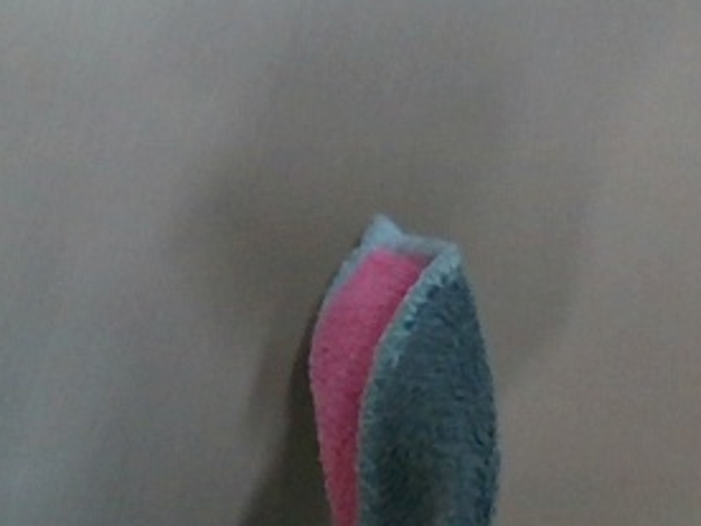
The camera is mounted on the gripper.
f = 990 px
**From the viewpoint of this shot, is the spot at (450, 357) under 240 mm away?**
yes

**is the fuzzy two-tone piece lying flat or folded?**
It's folded lengthwise, with the edges curling around the inner side.

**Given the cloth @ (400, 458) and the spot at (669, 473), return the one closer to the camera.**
The cloth @ (400, 458).

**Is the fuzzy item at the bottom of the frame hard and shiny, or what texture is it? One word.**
Soft

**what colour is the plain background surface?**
It's a greyish beige.

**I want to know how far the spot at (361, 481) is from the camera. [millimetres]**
160 mm, roughly.

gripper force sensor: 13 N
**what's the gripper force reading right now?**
The gripper force sensor reads 13 N.

